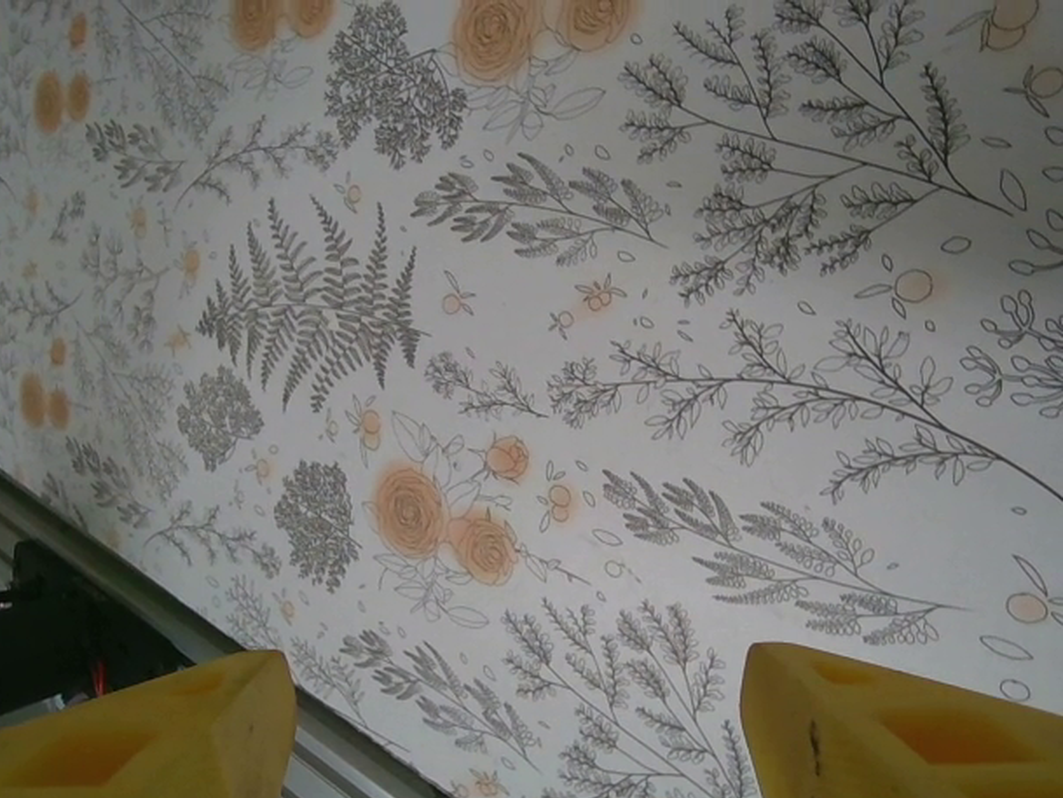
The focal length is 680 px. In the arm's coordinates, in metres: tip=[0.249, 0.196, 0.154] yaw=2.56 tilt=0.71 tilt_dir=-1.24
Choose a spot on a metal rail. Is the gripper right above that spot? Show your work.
Metal rail: at (383, 786)
Where the gripper would land: (768, 518)
Gap right in the picture ≈ -0.166 m
Gap up in the picture ≈ -0.137 m
Picture right, in the arm's axes = (cos(yaw), sin(yaw)) = (cos(2.56), sin(2.56)) = (-0.836, 0.549)
Picture up, in the arm's axes = (-sin(yaw), cos(yaw)) = (-0.549, -0.836)
Move = gap right × picture right + gap up × picture up = -0.166 × (-0.836, 0.549) + (-0.137) × (-0.549, -0.836) = (0.214, 0.023) m
Target = tip + move = (0.249, 0.196) + (0.214, 0.023) = (0.463, 0.219) m
Distance to move = √(0.214² + 0.023²) = 0.215 m
Lined up (within 0.02 m)? 0.215 ≥ 0.02, so no
